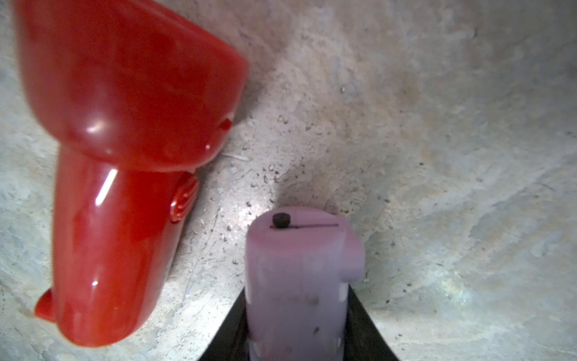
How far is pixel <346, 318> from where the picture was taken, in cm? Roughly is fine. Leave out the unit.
8
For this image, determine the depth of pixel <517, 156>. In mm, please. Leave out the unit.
72
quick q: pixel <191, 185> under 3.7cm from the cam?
No
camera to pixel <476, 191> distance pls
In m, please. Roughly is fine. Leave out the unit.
0.08
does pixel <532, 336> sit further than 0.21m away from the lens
No
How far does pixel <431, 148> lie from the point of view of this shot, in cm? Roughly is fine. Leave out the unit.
7
